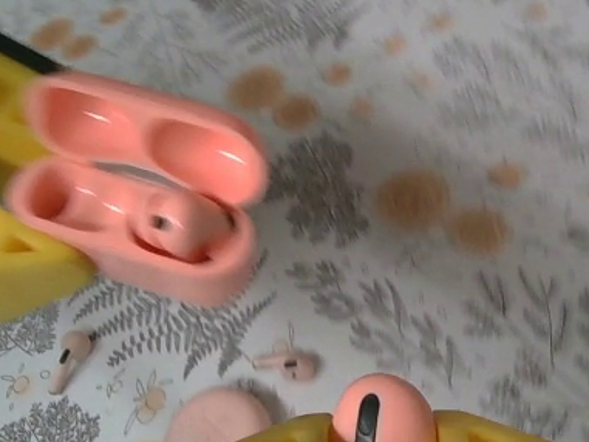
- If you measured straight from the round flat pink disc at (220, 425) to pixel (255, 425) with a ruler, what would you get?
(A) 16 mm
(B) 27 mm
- A
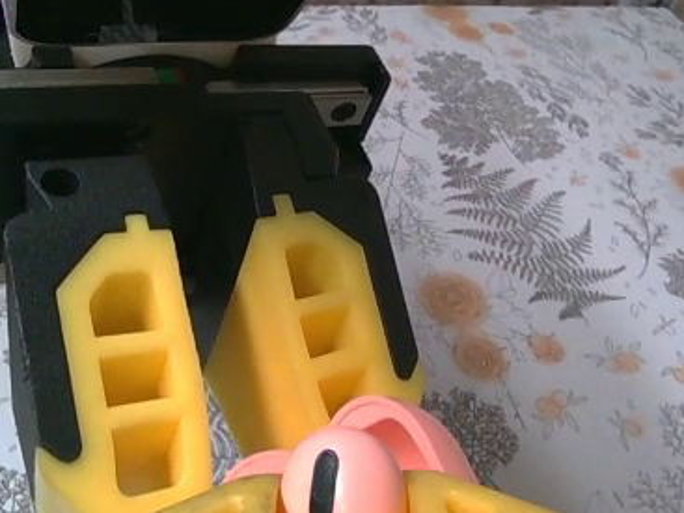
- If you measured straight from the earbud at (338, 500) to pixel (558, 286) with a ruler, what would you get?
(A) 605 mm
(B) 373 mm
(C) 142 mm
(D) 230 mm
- B
